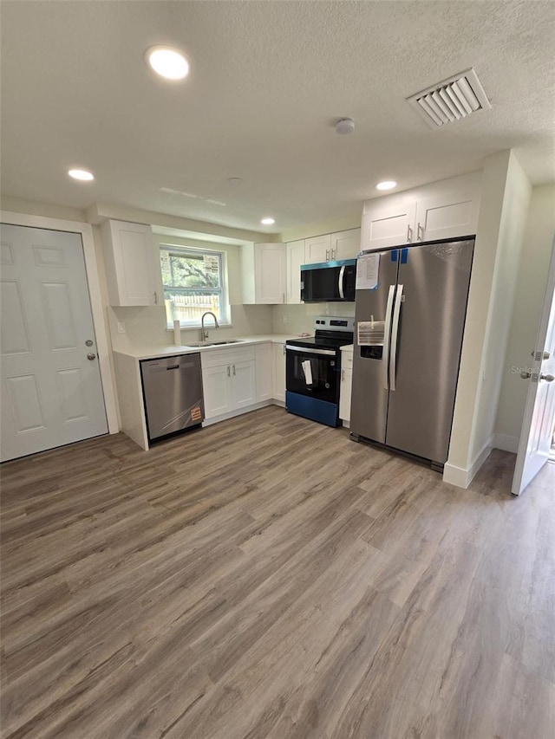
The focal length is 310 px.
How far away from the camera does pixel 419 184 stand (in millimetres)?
2459

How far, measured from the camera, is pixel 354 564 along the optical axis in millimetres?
1750

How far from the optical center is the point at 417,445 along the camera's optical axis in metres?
2.70

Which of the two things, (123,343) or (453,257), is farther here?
(123,343)

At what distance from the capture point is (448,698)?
1159 millimetres

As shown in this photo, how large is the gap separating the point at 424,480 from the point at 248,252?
135 inches

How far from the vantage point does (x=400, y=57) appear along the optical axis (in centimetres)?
118

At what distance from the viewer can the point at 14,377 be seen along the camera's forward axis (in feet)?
9.39

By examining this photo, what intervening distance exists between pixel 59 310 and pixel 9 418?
1.11m

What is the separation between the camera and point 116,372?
346 cm

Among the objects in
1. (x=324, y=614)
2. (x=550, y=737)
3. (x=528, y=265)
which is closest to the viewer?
(x=550, y=737)

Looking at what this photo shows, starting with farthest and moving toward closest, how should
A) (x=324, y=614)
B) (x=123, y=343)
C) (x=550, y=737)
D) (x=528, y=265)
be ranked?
(x=123, y=343) > (x=528, y=265) > (x=324, y=614) > (x=550, y=737)

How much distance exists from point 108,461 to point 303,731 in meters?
2.53

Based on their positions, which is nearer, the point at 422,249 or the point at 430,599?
the point at 430,599

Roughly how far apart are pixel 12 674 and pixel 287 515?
147 cm

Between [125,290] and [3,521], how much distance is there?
2142 millimetres

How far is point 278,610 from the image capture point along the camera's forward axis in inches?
59.1

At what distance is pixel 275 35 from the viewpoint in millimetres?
1074

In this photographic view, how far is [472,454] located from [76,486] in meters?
3.22

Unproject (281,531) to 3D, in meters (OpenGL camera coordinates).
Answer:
(0.03, -1.05, -2.00)

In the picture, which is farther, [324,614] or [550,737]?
[324,614]

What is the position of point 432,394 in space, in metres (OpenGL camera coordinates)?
(1.28, -0.21, -2.54)

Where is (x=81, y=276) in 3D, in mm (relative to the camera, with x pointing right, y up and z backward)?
(-2005, 947, -3143)
